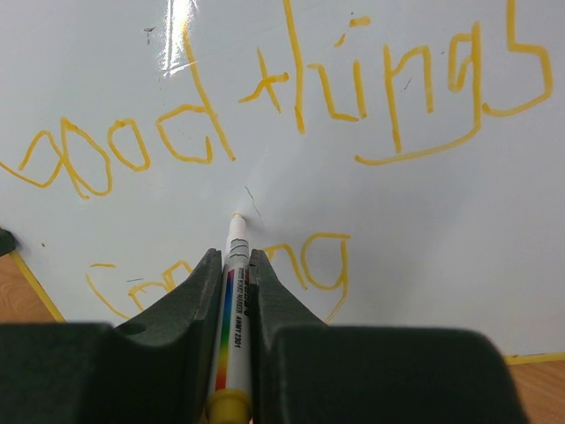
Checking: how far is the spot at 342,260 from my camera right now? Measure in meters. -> 0.210
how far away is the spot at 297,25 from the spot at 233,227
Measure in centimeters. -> 9.1
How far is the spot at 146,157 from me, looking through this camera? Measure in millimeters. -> 185
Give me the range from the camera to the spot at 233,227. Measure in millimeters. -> 177
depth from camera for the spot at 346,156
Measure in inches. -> 7.1
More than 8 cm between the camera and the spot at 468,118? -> Yes
